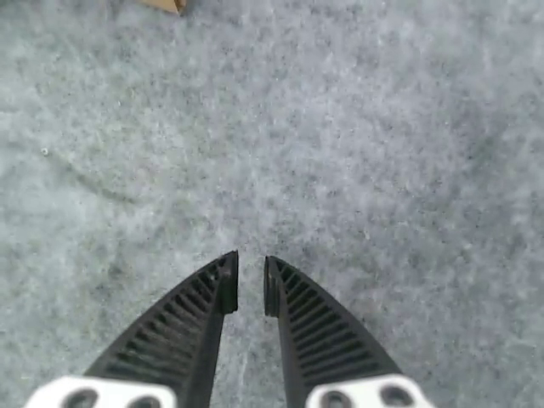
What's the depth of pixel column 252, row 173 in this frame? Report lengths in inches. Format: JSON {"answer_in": 6.2}
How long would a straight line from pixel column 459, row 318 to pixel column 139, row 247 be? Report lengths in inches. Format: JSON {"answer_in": 5.1}
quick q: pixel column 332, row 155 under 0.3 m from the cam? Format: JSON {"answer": true}
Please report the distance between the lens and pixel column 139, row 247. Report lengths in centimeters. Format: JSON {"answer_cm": 15.1}
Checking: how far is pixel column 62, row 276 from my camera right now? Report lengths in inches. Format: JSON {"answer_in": 5.8}
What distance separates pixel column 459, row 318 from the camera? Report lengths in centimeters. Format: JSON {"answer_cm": 15.1}
